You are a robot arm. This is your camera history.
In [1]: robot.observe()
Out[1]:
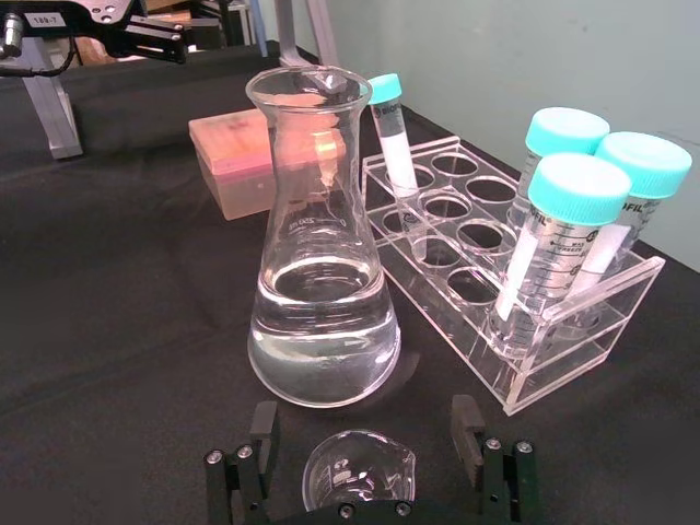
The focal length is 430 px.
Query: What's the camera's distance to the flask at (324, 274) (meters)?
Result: 0.18 m.
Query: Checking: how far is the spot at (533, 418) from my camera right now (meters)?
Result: 0.22 m.
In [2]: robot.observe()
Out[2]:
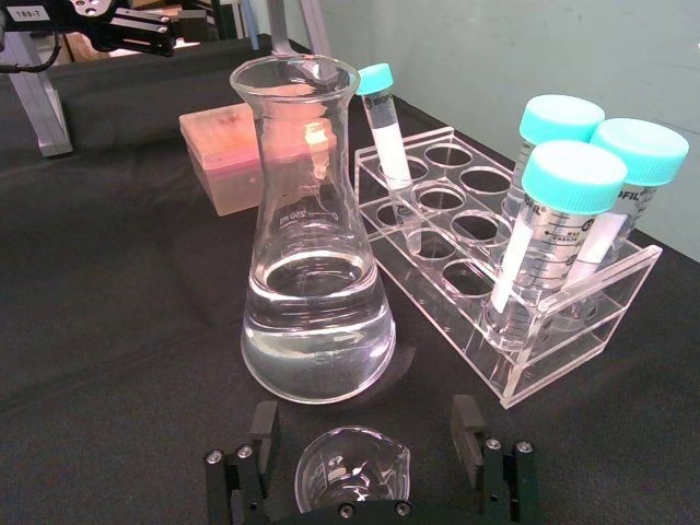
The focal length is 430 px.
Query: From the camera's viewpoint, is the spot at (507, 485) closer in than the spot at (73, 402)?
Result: Yes.
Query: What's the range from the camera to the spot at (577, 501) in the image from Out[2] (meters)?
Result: 0.18 m.
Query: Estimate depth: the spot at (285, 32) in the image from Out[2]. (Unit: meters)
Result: 0.60 m.
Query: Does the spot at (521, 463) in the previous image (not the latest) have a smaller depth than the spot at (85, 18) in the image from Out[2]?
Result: Yes.
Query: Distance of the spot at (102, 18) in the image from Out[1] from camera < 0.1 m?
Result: No.
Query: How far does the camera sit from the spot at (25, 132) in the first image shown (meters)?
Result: 0.46 m.
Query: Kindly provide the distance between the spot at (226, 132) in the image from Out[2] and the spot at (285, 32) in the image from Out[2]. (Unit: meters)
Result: 0.35 m.
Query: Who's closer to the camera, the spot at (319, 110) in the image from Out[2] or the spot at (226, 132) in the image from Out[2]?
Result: The spot at (319, 110) in the image from Out[2].
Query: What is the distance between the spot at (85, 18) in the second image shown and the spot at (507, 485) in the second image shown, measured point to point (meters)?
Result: 0.33 m.
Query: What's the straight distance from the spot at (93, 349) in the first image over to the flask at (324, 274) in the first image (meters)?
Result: 0.16 m.
